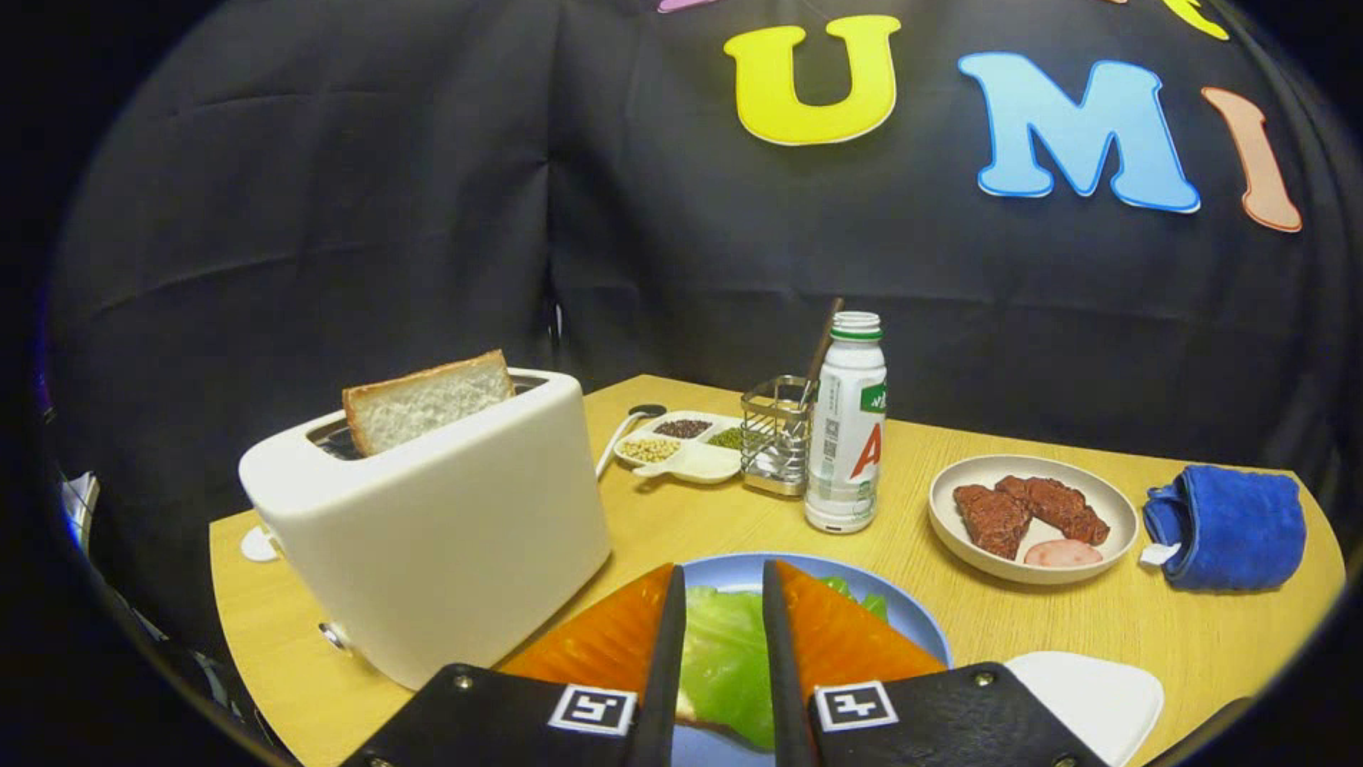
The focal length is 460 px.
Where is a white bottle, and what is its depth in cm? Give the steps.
Pixel: (845, 425)
Edge pixels: (812, 418), (883, 425)
Size in the image = √((883 - 812)² + (425 - 418)²) = 71 px
Actual size ≈ 5.5 cm
Distance from the camera = focal length × actual size / size in the image = 460 × 5.5 / 71 = 35.6 cm
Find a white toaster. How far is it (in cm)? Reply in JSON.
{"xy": [444, 525], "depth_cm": 17.4}
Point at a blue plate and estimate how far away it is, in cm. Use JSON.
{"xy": [916, 623], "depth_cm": 21.6}
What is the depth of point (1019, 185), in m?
0.490
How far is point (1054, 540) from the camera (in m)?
0.290
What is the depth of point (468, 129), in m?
0.672
